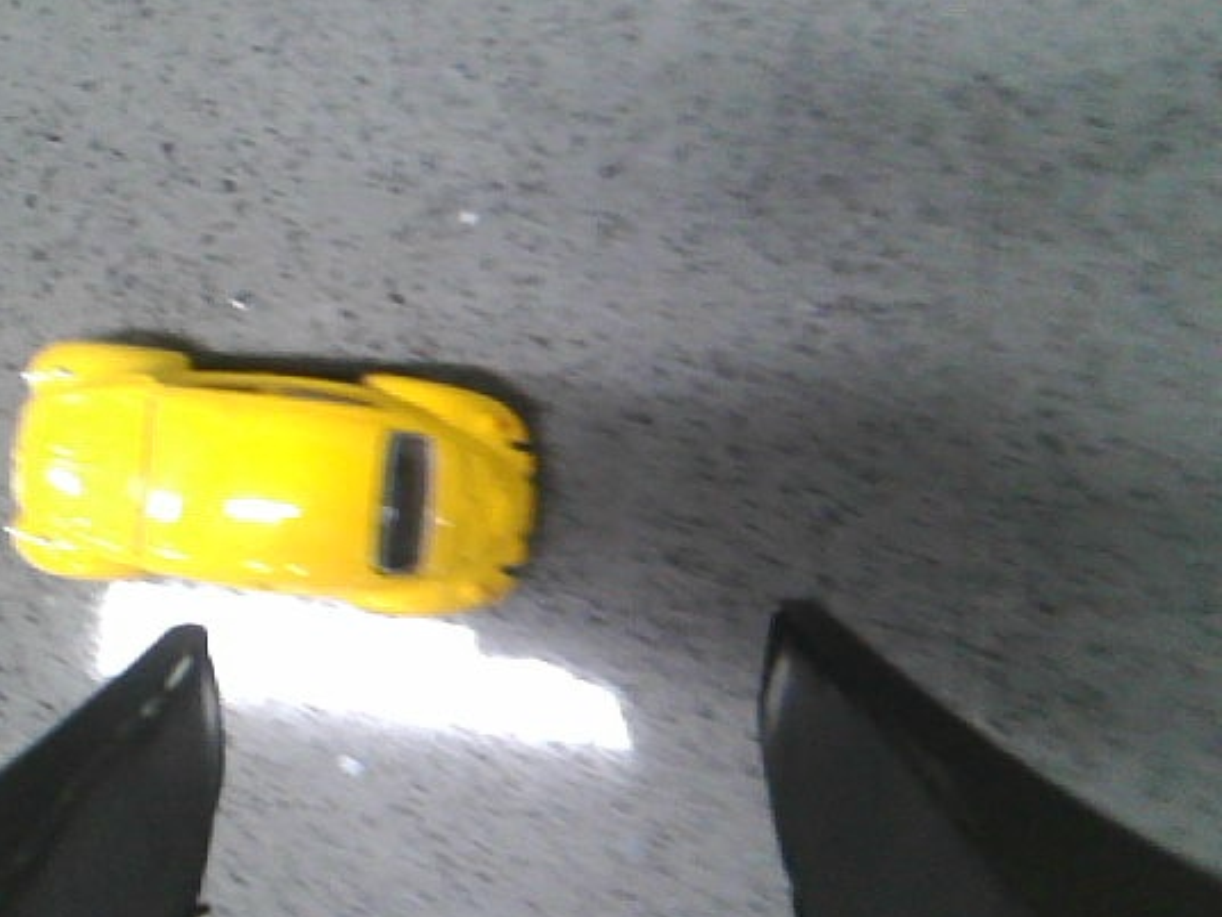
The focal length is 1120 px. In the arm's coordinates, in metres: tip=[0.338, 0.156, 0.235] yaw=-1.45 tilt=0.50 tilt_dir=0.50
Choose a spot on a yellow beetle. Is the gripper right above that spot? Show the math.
Yellow beetle: pixel (379, 491)
Going straight down, the gripper lands at: (625, 602)
Gap right in the picture ≈ -0.042 m
Gap up in the picture ≈ 0.023 m
Picture right, in the arm's axes = (cos(yaw), sin(yaw)) = (cos(-1.45), sin(-1.45)) = (0.121, -0.993)
Picture up, in the arm's axes = (-sin(yaw), cos(yaw)) = (0.993, 0.121)
Move = gap right × picture right + gap up × picture up = -0.042 × (0.121, -0.993) + 0.023 × (0.993, 0.121) = (0.018, 0.044) m
Target = tip + move = (0.338, 0.156) + (0.018, 0.044) = (0.356, 0.200) m
Distance to move = √(0.018² + 0.044²) = 0.048 m
Lined up (within 0.02 m)? 0.048 ≥ 0.02, so no
